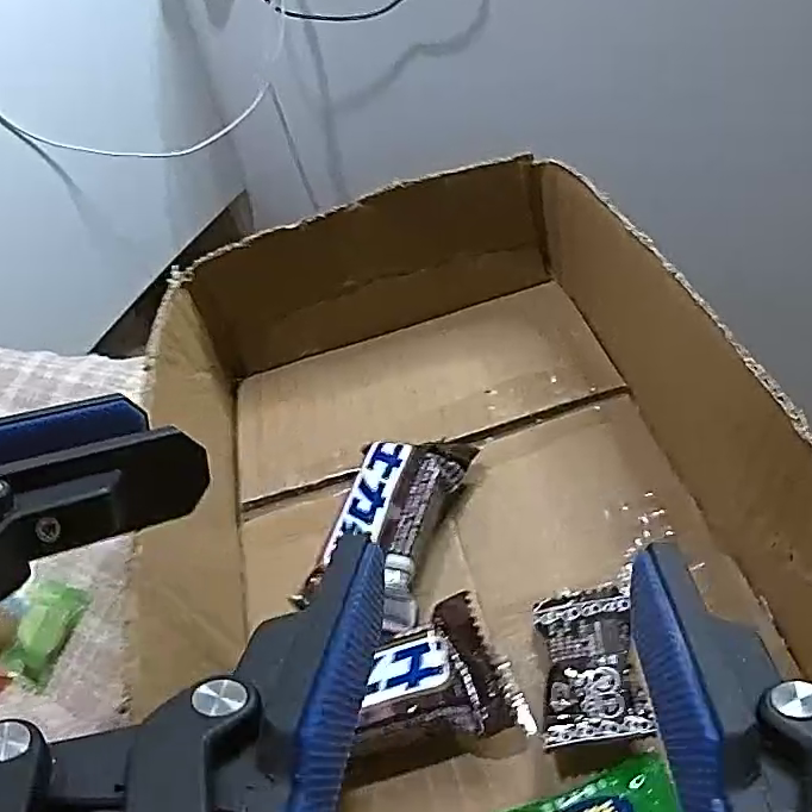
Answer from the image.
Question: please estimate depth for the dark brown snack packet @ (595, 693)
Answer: 17.4 cm.

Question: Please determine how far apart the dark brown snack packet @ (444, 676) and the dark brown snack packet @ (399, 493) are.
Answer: 6.8 cm.

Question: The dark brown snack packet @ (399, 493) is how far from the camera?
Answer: 22.7 cm.

